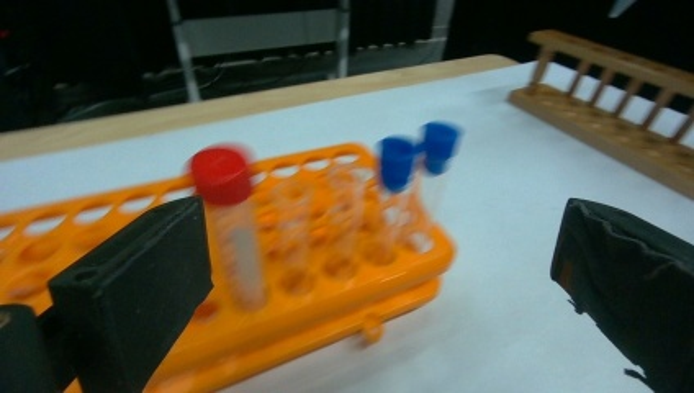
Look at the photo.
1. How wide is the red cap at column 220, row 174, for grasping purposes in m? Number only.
0.017
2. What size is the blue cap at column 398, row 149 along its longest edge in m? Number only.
0.022
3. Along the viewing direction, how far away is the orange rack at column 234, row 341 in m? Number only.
0.152
